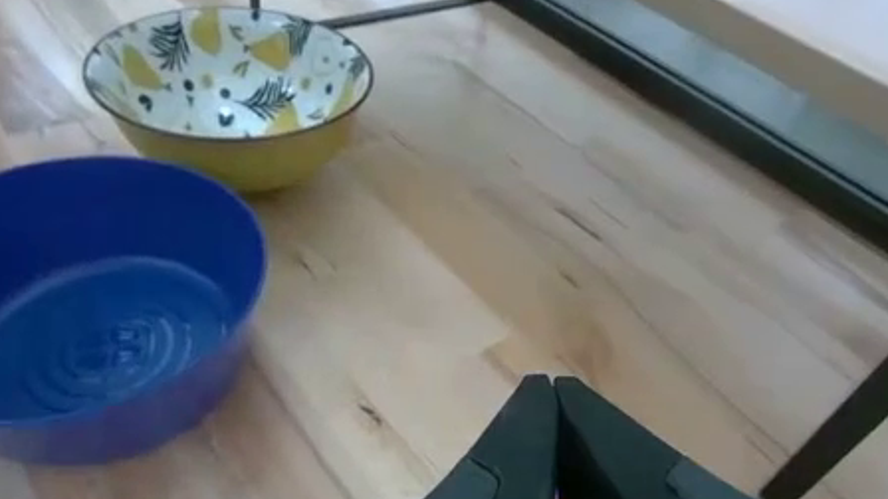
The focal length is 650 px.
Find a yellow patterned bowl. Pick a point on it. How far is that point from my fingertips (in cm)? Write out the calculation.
Where the fingertips would meet: at (552, 397), depth ≈ 10.9 cm
Yellow patterned bowl: at (230, 86), depth ≈ 33.4 cm
Ahead = object depth − fingertip depth = 33.4 − 10.9 = 22.5 cm
Right of the fingertips ≈ -14.5 cm
Down from the fingertips ≈ -12.4 cm
Distance = √(ahead² + right² + down²) = √(22.5² + (-14.5)² + (-12.4)²) = 29.5 cm
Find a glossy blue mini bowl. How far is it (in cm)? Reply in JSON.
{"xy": [58, 290], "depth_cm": 24.9}
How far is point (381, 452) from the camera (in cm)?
22.8
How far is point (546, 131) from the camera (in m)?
0.40
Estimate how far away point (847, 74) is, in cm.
16.0
